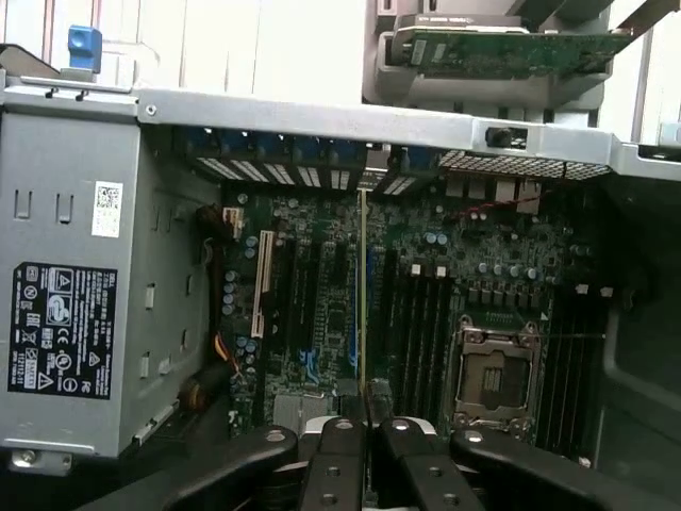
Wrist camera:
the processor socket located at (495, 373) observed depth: 0.35 m.
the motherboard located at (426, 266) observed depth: 0.33 m.
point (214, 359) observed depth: 0.33 m.
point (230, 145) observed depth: 0.23 m.
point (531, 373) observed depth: 0.35 m.
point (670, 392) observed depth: 0.28 m.
